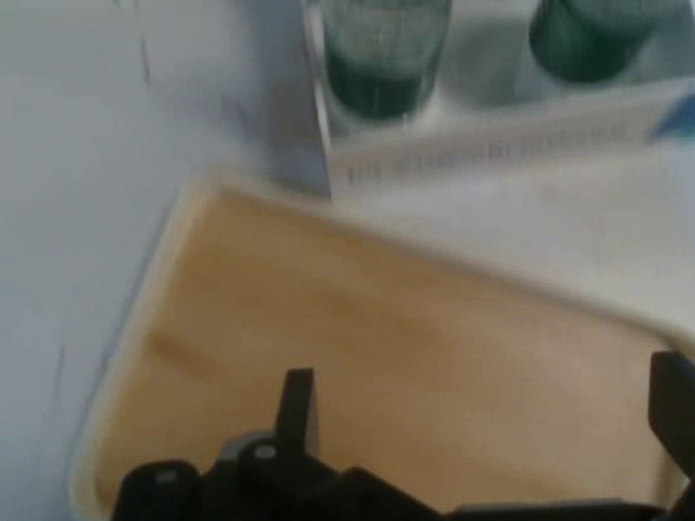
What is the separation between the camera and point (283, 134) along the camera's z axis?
44.8 cm

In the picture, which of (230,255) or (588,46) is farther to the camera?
(230,255)

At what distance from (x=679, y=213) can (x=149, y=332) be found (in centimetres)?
30.5

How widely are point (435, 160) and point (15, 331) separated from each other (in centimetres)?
25.1

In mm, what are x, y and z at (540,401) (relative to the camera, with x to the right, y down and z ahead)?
(103, 76, 408)

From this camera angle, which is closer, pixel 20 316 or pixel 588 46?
pixel 588 46

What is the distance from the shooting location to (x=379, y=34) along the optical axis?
1.091 feet

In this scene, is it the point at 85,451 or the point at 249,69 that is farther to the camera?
the point at 249,69

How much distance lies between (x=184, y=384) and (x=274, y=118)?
164 millimetres

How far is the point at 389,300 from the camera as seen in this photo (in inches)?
16.54

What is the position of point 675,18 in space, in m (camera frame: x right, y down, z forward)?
(0.186, -0.138, 0.433)

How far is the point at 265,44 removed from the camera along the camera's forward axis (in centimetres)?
46.1

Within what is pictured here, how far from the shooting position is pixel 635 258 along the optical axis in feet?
1.404

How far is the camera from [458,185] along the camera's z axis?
17.29 inches

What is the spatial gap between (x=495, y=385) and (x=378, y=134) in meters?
0.152

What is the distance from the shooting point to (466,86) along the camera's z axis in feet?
1.489

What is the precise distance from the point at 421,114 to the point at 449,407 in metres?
0.166

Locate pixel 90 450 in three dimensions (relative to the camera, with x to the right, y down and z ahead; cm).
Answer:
(-13.6, 10.1, 40.3)

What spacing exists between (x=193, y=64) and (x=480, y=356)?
24.3 centimetres

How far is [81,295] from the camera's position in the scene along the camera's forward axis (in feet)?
1.399

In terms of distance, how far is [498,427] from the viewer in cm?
40.4
